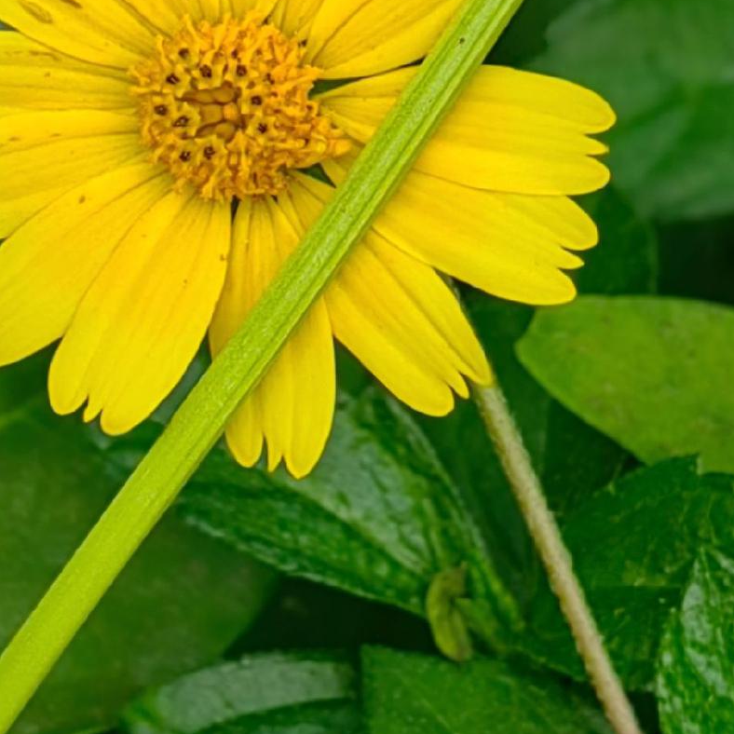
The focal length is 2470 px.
Input: Measured from the camera, is pixel (632, 155) farther than the yellow daisy? (yes/no)
Output: Yes
Input: Estimate the distance that separates the yellow daisy at (233, 106) and the glossy green leaf at (352, 513). Give it in millimetres.
Output: 18
Input: depth of the yellow petal at (496, 129)
Give it in millimetres.
Output: 89
Input: Camera distance of the green stem at (353, 198) (millimetres)?
Output: 86
Input: How much distance separates the camera from pixel (386, 318) (millimetres)?
Output: 89
Input: Give me the range from the camera to the glossy green leaf at (352, 513). Give it in millimetres.
Output: 99
Input: If I drew a straight line from pixel (616, 420) to the yellow petal at (496, 129), how long would it be (millimetres)?
Output: 17
